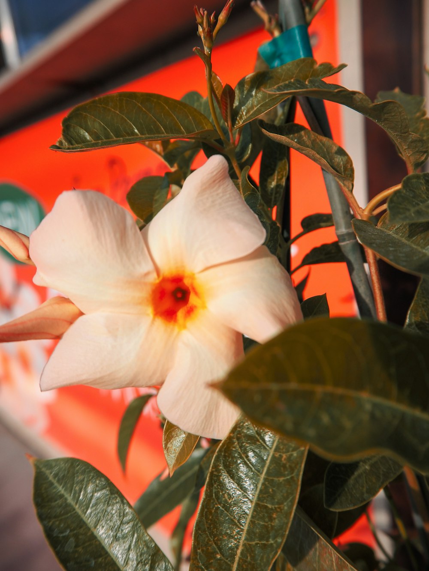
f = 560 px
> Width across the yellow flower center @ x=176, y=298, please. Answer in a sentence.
To grasp the yellow flower center @ x=176, y=298, the gripper must open about 1.7 cm.
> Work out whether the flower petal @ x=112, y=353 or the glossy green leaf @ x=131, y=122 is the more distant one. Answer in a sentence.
Of the two, the flower petal @ x=112, y=353 and the glossy green leaf @ x=131, y=122, the farther is the glossy green leaf.
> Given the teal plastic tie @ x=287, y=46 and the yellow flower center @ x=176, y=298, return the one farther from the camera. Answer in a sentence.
Comparing how far the teal plastic tie @ x=287, y=46 and the yellow flower center @ x=176, y=298 are from the camera, the farther is the teal plastic tie.
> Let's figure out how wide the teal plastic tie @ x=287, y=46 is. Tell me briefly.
Edge to edge, the teal plastic tie @ x=287, y=46 spans 1.1 cm.
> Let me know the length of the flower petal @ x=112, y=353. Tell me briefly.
Tip to tip, the flower petal @ x=112, y=353 measures about 3.8 cm.
